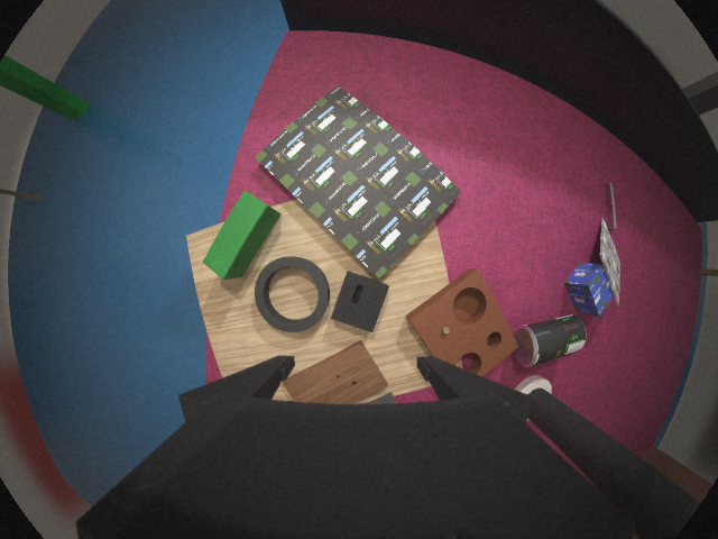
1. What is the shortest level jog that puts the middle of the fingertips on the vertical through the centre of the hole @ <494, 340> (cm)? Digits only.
20.6
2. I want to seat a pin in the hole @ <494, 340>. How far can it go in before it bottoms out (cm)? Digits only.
2.6
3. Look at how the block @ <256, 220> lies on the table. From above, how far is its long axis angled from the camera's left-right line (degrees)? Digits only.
56
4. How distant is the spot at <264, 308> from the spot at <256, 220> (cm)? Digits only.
11.7
